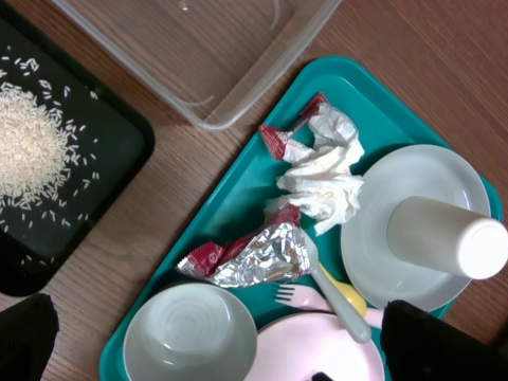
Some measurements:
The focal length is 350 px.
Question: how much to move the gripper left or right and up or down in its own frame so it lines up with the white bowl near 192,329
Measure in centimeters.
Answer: left by 2.8 cm, down by 20.7 cm

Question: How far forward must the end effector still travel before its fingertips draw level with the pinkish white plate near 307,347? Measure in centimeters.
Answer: approx. 19.1 cm

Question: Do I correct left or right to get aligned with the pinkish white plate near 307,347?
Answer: right

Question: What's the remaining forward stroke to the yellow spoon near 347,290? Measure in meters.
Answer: approx. 0.208 m

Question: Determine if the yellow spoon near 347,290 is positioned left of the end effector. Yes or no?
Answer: no

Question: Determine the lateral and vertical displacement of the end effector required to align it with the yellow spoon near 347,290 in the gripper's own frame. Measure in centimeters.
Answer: right by 13.4 cm, down by 18.0 cm

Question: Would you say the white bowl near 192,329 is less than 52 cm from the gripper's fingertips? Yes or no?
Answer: yes

